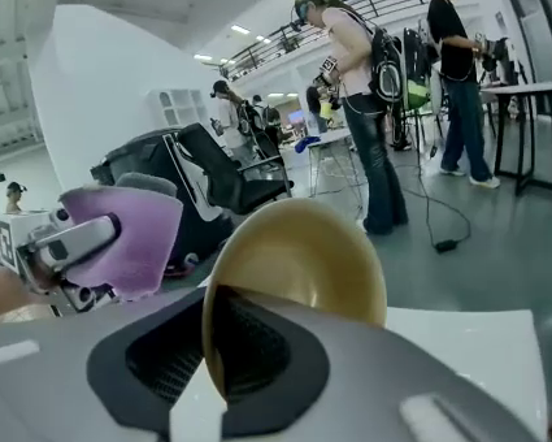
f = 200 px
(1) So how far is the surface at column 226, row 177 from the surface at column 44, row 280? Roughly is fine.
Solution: 1.1 metres
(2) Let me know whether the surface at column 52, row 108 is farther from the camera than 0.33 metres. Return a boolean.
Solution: True
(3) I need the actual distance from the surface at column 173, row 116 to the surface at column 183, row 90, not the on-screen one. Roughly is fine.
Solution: 0.6 metres
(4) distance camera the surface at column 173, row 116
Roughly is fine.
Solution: 2.4 metres
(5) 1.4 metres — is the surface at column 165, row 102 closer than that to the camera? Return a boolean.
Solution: False
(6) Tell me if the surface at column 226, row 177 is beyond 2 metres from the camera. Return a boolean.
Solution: False
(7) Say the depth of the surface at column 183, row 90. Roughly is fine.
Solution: 2.5 metres
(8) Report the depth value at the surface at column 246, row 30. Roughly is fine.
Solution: 4.5 metres
